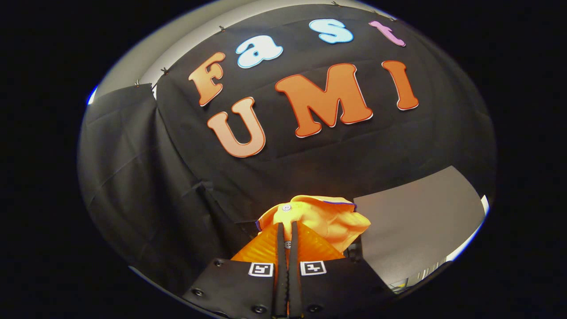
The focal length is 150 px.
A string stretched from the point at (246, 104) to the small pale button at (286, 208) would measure 0.615 m.
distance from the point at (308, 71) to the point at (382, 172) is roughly 0.676 m
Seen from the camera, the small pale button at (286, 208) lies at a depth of 0.148 m.
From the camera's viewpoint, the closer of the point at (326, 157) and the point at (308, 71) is the point at (308, 71).
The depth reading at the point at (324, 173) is 0.724 m.
